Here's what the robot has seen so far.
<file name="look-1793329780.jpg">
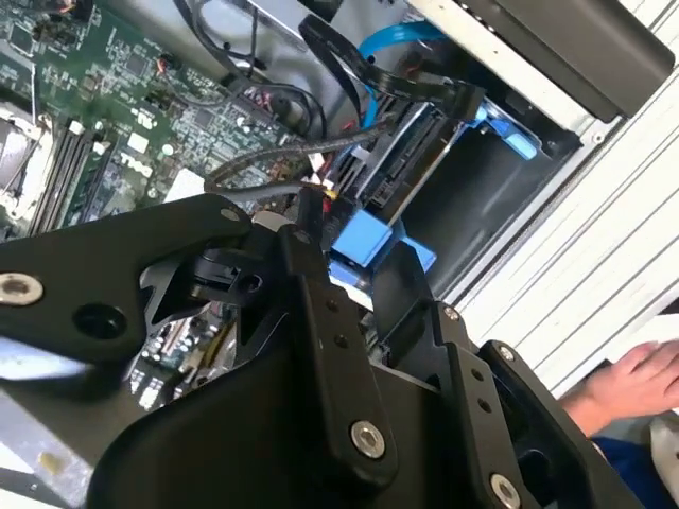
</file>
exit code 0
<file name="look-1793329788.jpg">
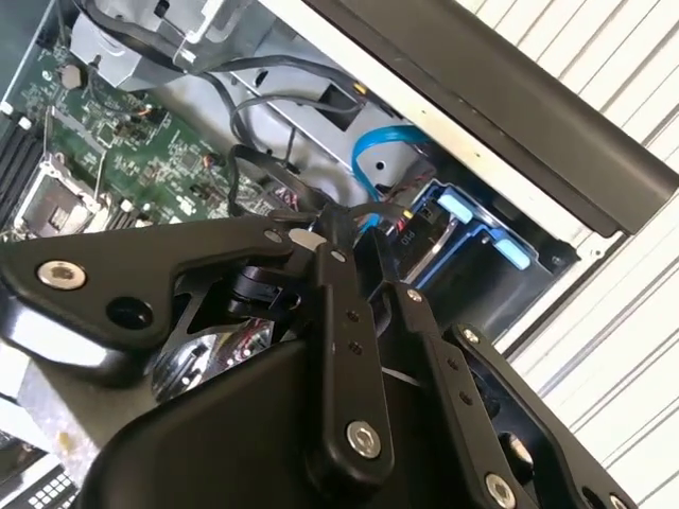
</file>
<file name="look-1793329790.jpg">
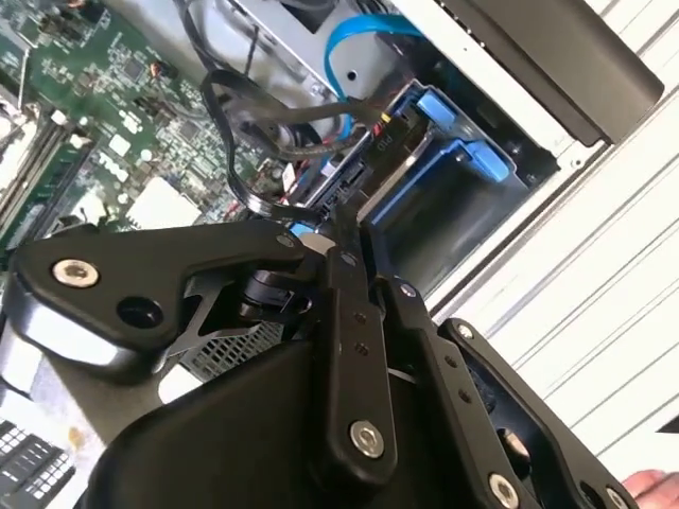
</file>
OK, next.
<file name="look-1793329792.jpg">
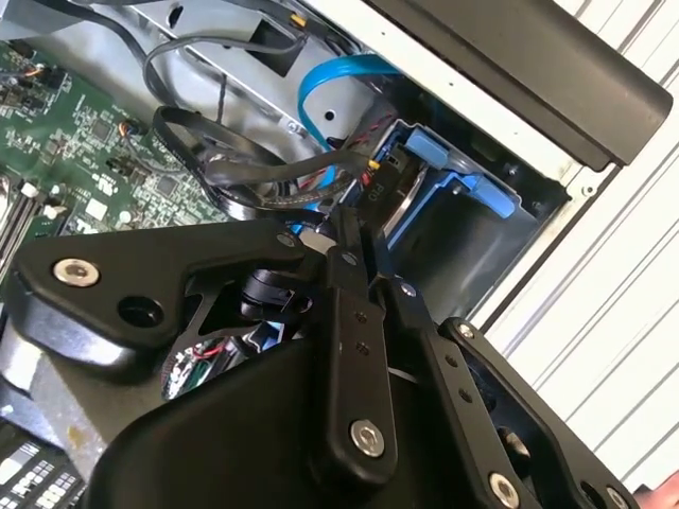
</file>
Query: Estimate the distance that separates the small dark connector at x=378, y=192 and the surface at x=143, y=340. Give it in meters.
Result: 0.118
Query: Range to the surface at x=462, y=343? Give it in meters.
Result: 0.112
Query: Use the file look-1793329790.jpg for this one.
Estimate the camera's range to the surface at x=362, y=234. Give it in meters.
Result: 0.152
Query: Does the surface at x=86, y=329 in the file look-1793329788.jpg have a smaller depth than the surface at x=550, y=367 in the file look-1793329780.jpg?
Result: Yes.
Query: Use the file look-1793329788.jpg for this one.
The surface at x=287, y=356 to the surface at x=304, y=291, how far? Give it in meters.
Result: 0.026
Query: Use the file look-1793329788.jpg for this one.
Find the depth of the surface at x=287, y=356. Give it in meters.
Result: 0.085
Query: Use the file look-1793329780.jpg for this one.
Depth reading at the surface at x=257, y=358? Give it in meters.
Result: 0.080
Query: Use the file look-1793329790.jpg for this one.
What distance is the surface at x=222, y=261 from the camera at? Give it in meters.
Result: 0.094
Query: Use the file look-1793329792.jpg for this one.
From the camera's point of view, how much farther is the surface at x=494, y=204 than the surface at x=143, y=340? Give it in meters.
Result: 0.092
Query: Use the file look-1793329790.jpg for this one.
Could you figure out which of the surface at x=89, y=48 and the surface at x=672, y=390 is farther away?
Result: surface at x=672, y=390
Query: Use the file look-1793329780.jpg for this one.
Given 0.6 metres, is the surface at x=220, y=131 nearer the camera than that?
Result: Yes.
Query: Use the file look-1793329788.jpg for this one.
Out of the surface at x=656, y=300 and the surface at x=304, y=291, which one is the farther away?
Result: surface at x=656, y=300
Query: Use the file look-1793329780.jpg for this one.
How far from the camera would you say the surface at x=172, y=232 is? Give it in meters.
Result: 0.092
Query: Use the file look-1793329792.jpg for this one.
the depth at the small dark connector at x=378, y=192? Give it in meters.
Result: 0.168
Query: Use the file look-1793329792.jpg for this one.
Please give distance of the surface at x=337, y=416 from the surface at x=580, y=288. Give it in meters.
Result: 0.325
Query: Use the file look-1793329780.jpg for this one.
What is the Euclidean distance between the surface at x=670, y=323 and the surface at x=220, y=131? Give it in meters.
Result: 0.548
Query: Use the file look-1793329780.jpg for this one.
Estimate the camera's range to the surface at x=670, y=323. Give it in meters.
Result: 0.496
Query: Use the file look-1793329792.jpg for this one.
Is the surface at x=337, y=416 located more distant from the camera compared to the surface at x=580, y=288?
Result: No.
